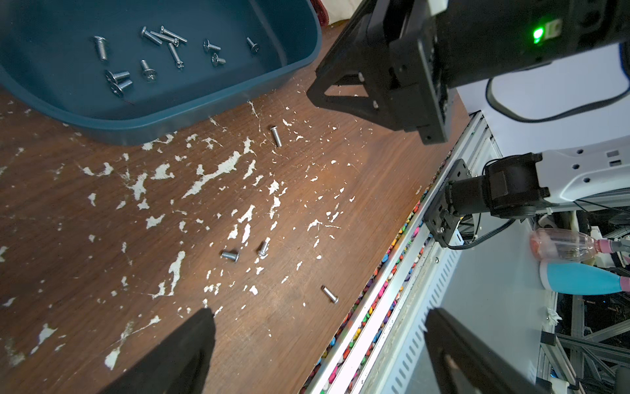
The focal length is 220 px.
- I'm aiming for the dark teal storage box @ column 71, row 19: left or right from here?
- Left
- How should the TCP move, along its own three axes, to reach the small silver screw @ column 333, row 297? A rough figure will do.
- 2 centimetres right / 14 centimetres down / 12 centimetres forward
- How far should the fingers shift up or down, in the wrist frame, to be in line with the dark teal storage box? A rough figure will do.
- 13 centimetres up
